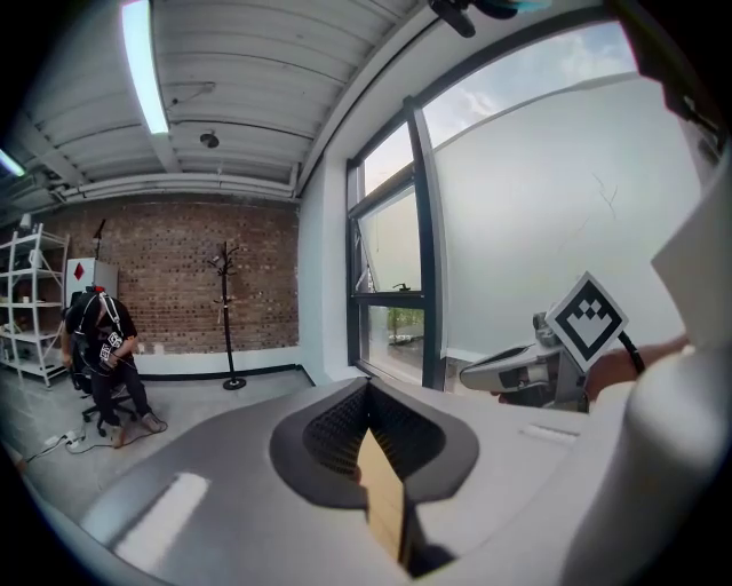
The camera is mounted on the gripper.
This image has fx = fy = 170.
<question>Give the range difference of the point at <376, 141> relative to the point at <452, 379>.
(1) 3.0 feet (2) 1.5 feet (3) 0.7 feet</question>
<answer>(2) 1.5 feet</answer>
<question>How far back from the lens is the point at <230, 216>?
(1) 2.9 feet (2) 6.2 feet</question>
<answer>(2) 6.2 feet</answer>
<question>Looking at this photo, what's the depth of the point at <241, 262>?
(1) 3.2 feet (2) 6.6 feet (3) 0.8 feet (4) 1.6 feet</question>
<answer>(2) 6.6 feet</answer>
